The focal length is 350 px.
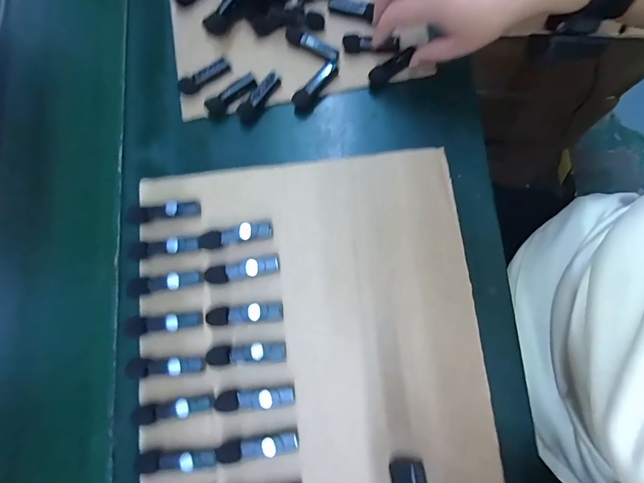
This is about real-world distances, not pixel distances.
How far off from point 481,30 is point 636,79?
1.426 feet

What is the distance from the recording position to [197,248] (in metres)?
0.324

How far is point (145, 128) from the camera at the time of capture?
0.405 m

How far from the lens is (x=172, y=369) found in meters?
0.298

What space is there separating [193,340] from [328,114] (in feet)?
0.894

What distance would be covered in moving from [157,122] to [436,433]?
1.392ft

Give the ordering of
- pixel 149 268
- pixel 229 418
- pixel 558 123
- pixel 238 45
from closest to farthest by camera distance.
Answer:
pixel 229 418, pixel 149 268, pixel 238 45, pixel 558 123

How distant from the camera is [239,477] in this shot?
0.285 metres

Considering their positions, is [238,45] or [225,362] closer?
[225,362]

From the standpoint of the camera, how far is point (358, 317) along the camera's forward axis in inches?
12.39

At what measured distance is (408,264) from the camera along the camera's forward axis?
1.061 feet

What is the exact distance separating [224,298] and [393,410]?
0.564ft

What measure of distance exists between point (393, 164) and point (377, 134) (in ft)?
0.243

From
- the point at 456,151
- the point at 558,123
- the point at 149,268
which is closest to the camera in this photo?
the point at 149,268

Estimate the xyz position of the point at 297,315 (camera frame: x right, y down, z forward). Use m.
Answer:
(-0.021, 0.066, 0.311)

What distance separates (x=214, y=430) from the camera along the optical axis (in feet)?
0.953

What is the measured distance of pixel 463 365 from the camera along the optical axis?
29.1 centimetres

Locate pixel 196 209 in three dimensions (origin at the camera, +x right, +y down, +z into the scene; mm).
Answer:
(-116, -30, 333)

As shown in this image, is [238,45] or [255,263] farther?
[238,45]

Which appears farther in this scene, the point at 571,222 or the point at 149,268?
the point at 571,222

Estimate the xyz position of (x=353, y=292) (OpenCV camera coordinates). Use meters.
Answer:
(0.030, 0.047, 0.321)

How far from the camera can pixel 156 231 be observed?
328 mm

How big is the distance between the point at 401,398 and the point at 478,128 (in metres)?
0.287
